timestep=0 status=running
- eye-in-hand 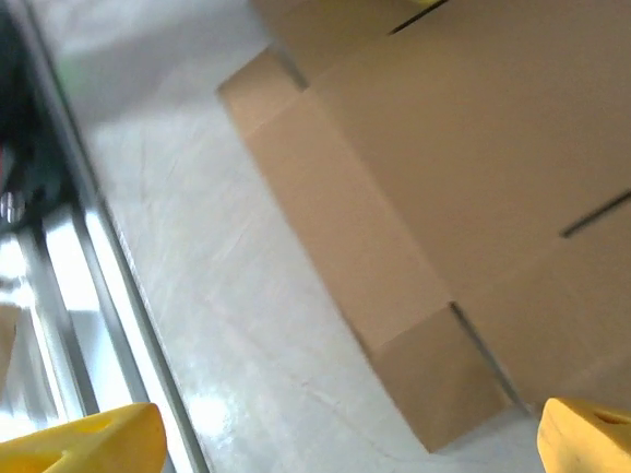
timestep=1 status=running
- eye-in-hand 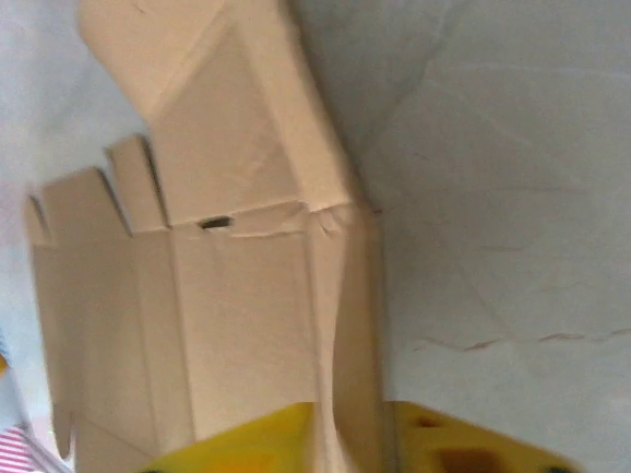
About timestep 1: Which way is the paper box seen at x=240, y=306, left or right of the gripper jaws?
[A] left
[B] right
A
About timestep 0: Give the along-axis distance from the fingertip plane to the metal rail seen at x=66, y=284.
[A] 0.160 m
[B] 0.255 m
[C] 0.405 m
A
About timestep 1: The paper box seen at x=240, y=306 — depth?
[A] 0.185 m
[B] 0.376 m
A
